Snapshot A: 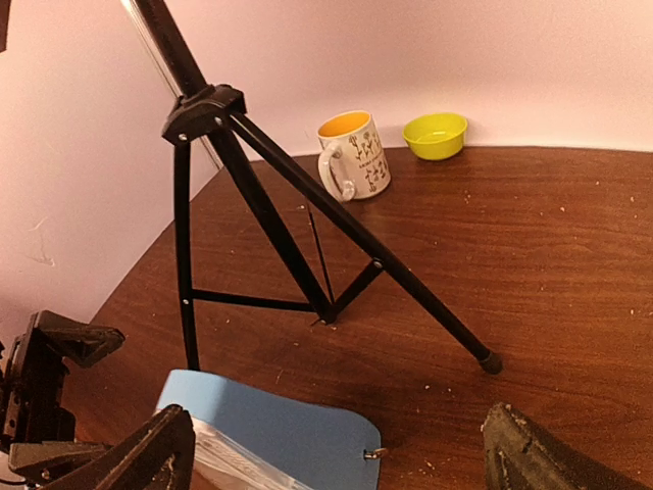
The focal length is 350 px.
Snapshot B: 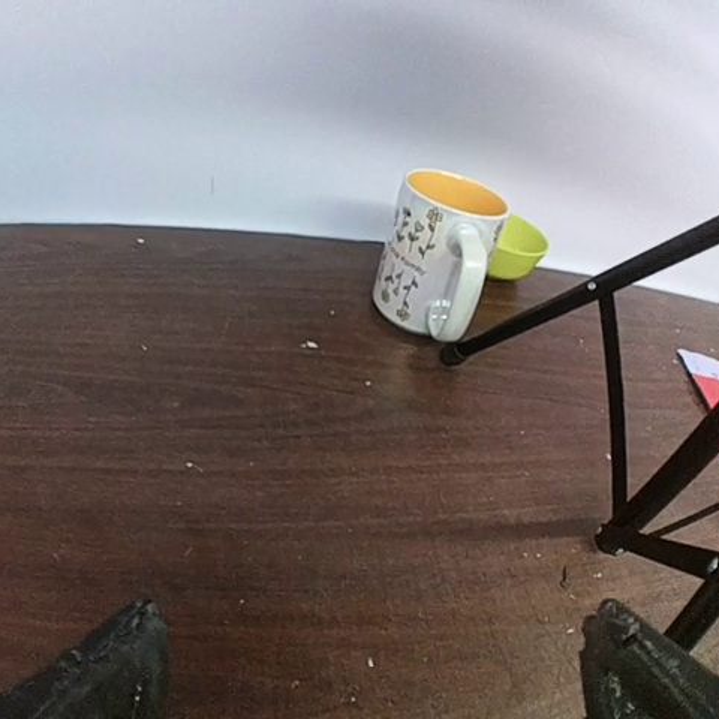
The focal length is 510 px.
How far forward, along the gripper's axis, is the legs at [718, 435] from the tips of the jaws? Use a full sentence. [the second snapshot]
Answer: Measured along the approach axis, the fingertips are short of the legs at [718, 435] by 4.7 inches.
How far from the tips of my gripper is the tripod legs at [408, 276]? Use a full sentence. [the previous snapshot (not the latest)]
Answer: The tripod legs at [408, 276] sit 6.6 inches from the gripper's fingertips.
